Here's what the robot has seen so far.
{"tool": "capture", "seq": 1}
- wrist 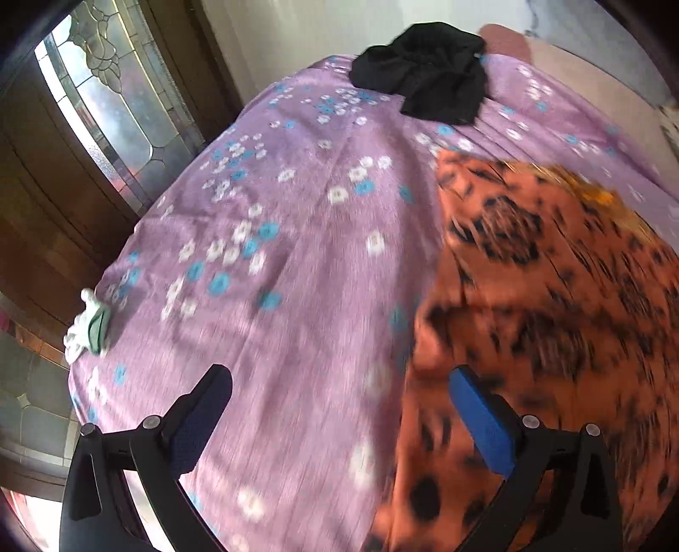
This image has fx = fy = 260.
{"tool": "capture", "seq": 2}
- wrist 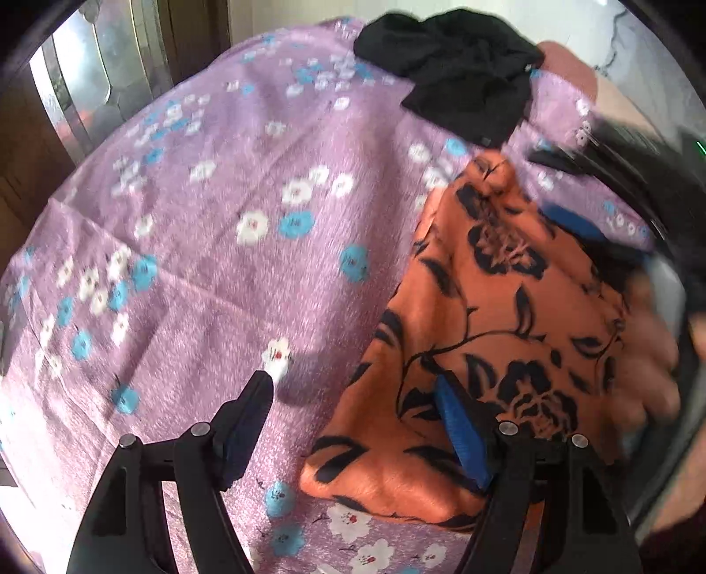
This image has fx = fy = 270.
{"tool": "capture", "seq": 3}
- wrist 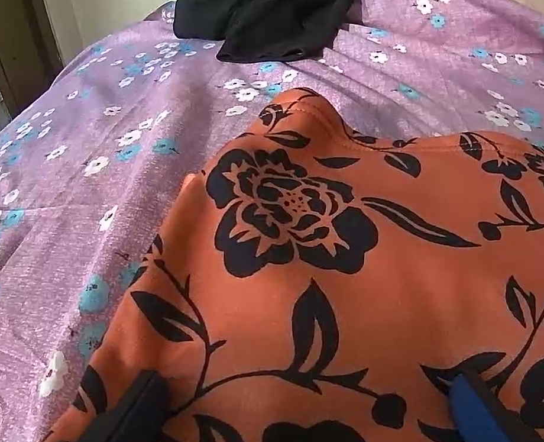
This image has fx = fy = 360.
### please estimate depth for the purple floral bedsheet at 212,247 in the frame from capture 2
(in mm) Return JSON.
{"answer_mm": 152}

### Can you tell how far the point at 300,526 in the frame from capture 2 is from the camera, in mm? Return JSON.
{"answer_mm": 95}

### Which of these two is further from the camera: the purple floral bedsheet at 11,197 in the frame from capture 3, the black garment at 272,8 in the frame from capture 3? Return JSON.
{"answer": "black garment"}

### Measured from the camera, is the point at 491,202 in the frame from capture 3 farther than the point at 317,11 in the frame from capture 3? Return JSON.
{"answer": false}

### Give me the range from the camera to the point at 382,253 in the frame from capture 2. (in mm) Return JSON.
{"answer_mm": 159}

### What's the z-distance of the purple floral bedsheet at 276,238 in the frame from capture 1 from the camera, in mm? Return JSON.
{"answer_mm": 238}

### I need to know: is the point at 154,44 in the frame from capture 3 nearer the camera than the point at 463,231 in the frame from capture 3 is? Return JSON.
{"answer": false}

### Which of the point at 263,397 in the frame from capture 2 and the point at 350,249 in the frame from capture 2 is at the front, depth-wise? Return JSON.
{"answer": "point at 263,397 in the frame from capture 2"}

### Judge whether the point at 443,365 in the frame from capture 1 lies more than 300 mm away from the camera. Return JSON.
{"answer": false}

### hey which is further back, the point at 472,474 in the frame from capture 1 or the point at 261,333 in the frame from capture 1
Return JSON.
{"answer": "point at 261,333 in the frame from capture 1"}

